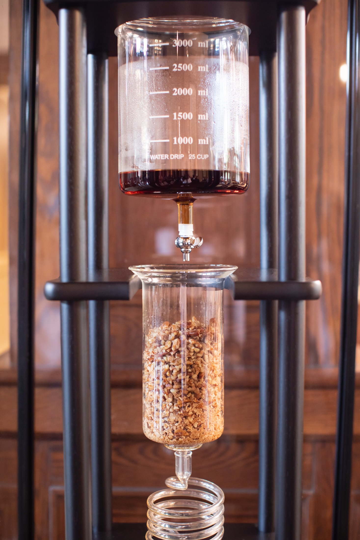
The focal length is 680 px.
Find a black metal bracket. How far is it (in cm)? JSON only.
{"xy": [132, 283], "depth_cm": 73.6}
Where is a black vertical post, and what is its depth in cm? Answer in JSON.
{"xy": [97, 265], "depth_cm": 90.0}
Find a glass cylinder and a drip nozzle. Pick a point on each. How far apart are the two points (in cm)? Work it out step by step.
Glass cylinder: at (183, 352), depth ≈ 78.5 cm
Drip nozzle: at (186, 226), depth ≈ 80.1 cm
Gap across the image ≈ 14.7 cm
Depth gap = 80.1 − 78.5 = 1.6 cm
Total distance = √(gap across the image² + depth gap²) = √(14.7² + 1.6²) = 14.8 cm
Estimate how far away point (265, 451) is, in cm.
90.1
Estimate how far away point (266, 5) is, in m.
0.72
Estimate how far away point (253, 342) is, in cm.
110.9
